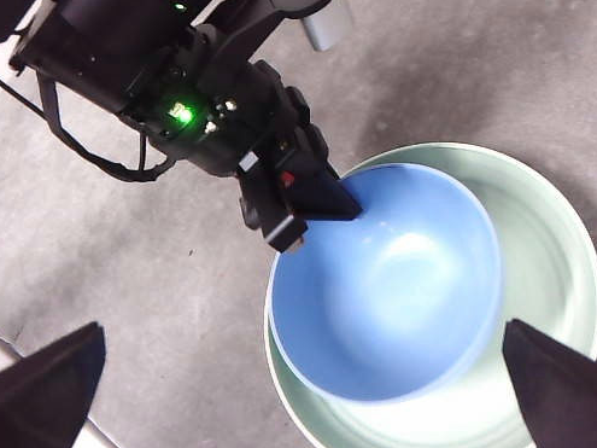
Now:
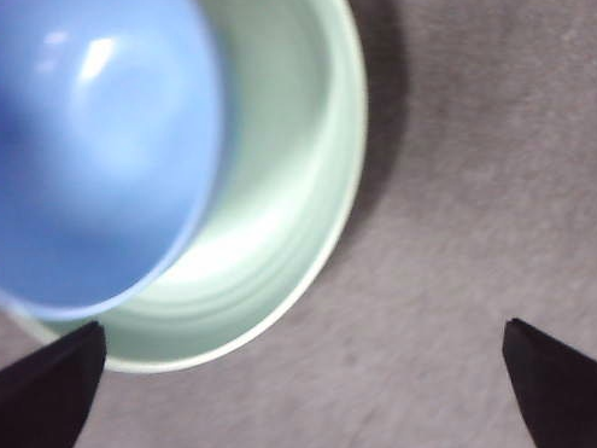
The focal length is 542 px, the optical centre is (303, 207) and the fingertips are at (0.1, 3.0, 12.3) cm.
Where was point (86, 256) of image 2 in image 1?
[354, 373]
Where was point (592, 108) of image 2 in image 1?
out of view
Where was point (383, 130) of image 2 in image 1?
out of view
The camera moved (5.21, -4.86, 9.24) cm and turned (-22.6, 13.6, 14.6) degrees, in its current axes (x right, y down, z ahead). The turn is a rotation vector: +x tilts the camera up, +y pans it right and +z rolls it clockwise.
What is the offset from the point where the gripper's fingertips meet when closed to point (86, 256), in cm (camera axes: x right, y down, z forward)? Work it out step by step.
Same point in image 1: (354, 373)
Lens distortion: small
With the camera's turn undone = (354, 373) rotated by (22.6, -13.6, -14.6) degrees = (237, 154)
Parallax in x = 237 - 86 = 151 px
Pixels from centre = 237 - 303 = -66 px
Depth = (focal length * move right - pixels from centre * move ahead) / parallax = (542 * 5.21 - (-66) * 9.24) / 151 = (2823.82 - (-609.84)) / 151 = 3433.66 / 151 = 22.7 cm
Right of the camera = (x - centre x) * depth / focal length = (86 - 303) * 22.7 / 542 = -9.1 cm
Down from the camera = (y - centre y) * depth / focal length = (256 - 207) * 22.7 / 542 = 2.1 cm
From the fingertips = (right, down, depth) - fingertips = (-9.1, 2.1, 22.7) - (0.1, 3.0, 12.3) = (-9.2, -0.9, 10.4) cm
Between the fingers? no
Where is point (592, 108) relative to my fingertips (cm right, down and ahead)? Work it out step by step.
Same point in image 1: out of view, so can't triangulate
Estimated depth ~ 19.4 cm
Right of the camera ~ 10.2 cm
Down from the camera ~ -3.5 cm
From the fingertips = (right, down, depth) - fingertips = (10.2, -3.5, 19.4) - (0.1, 3.0, 12.3) = (10.1, -6.5, 7.1) cm
Between the fingers? no
